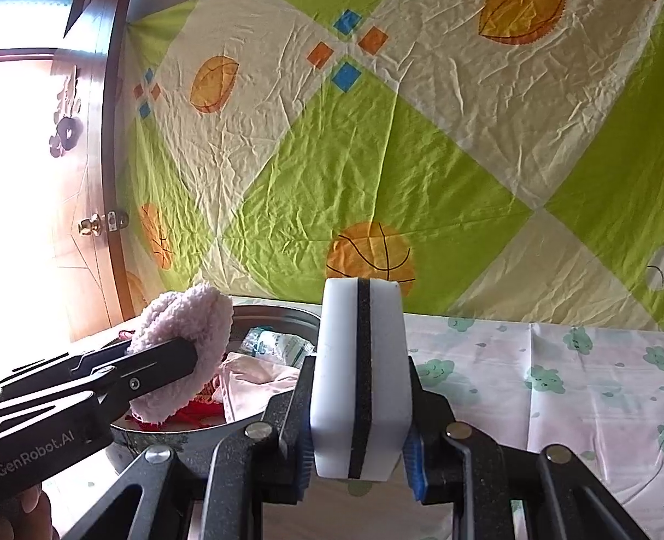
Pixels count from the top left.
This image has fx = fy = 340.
Find the distance between the wooden door @ [94, 165] and the spot at pixel [642, 236]. Use a full sentence.
The direct distance between the wooden door @ [94, 165] and the spot at pixel [642, 236] works out to 1230 mm.
Find the real distance, not the image one, between the spot at pixel [444, 15] and the spot at pixel [212, 186]. Use a full sentence.
The Euclidean distance from the spot at pixel [444, 15] to the spot at pixel [212, 186] measures 513 mm.
depth of the wooden door @ [94, 165]
Use a full sentence.
The wooden door @ [94, 165] has a depth from the camera of 761 mm.
Estimate how far from the lens the spot at pixel [212, 186] is. Use a full sentence.
In this image, the depth of the spot at pixel [212, 186] is roughly 624 mm.
For this image, is the camera closer to the spot at pixel [346, 132] or not, when compared with the spot at pixel [442, 509]? Reply YES or NO.
NO
If I'm looking through this camera, how far away is the spot at pixel [444, 15]? Use a full sentence.
From the viewpoint of this photo, the spot at pixel [444, 15] is 354 mm away.
